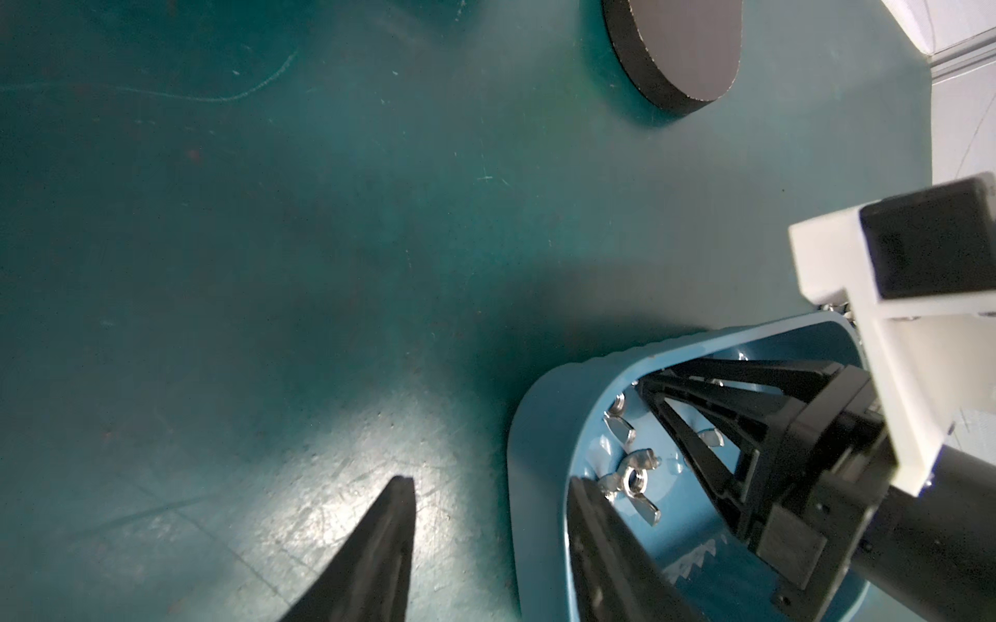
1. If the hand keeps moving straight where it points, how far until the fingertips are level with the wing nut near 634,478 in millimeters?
Moving straight along its axis, the tool tip reaches the level of the wing nut near 634,478 after 77mm.
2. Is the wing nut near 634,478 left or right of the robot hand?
Horizontally, the wing nut near 634,478 is offset from the gripper to the right.
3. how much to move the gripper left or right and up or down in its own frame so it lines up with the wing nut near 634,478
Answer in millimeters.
In the end effector's frame, pointing the fingers straight at the wing nut near 634,478 calls for a shift of 82mm to the right and 91mm down.
